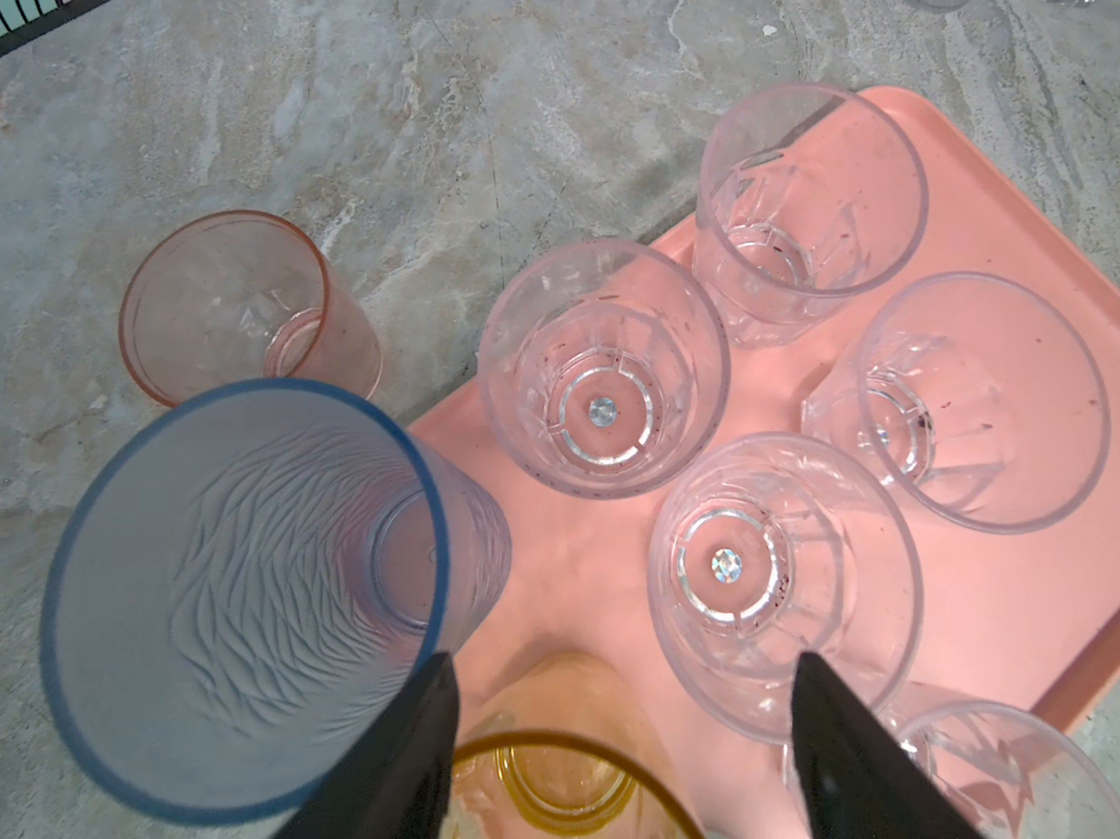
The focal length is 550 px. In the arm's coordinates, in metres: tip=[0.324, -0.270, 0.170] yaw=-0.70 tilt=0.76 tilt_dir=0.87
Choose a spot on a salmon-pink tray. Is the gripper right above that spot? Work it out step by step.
Salmon-pink tray: pixel (1046, 606)
Spot straight below the gripper: (618, 597)
Gap right in the image ≈ 0.197 m
Gap up in the image ≈ -0.005 m
Image right, in the arm's axes = (cos(yaw), sin(yaw)) = (cos(-0.70), sin(-0.70)) = (0.765, -0.644)
Image up, in the arm's axes = (-sin(yaw), cos(yaw)) = (0.644, 0.765)
Move = gap right · image right + gap up · image up = 0.197 · (0.765, -0.644) + (-0.005) · (0.644, 0.765) = (0.147, -0.131) m
New position = tip + move = (0.324, -0.270) + (0.147, -0.131) = (0.471, -0.401) m
Length of the move = √(0.147² + (-0.131)²) = 0.197 m
Lined up (within 0.02 m)? 0.197 ≥ 0.02, so no
